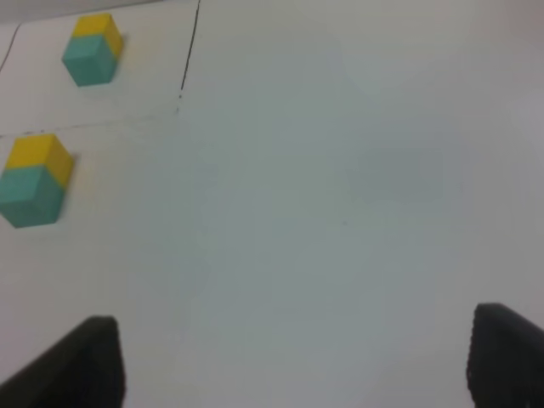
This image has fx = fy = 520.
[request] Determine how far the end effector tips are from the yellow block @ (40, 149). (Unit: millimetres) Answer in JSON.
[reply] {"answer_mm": 442}
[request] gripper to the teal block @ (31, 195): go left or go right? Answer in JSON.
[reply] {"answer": "left"}
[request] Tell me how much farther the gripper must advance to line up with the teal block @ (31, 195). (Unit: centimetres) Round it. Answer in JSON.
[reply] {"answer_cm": 33}
